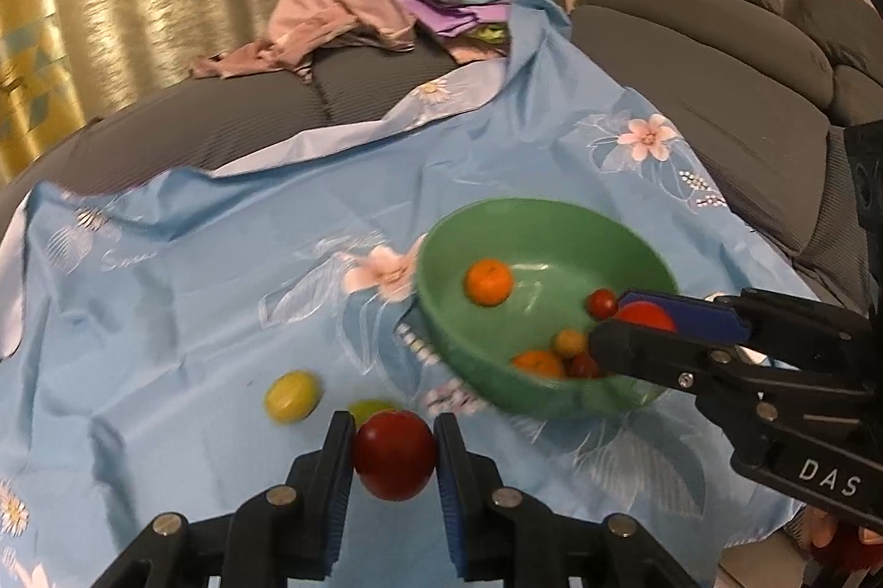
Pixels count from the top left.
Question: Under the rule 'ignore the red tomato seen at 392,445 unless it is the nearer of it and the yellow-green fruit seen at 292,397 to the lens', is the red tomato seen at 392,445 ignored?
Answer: No.

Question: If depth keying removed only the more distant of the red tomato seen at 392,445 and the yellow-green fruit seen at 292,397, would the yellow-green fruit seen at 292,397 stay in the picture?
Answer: No.

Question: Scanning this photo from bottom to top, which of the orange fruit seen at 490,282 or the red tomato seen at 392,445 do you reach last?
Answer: The orange fruit.

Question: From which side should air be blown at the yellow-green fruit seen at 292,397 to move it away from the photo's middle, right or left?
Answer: Right.

